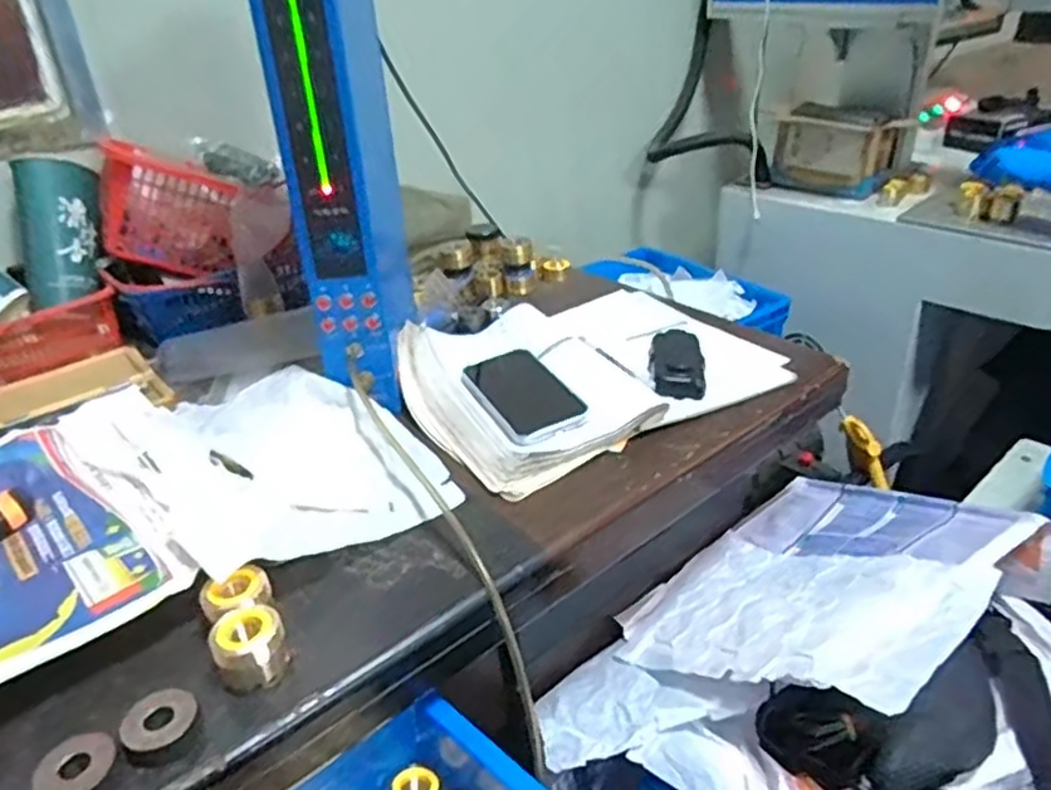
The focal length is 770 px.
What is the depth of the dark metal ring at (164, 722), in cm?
43.8
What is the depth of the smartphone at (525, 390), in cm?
72.2
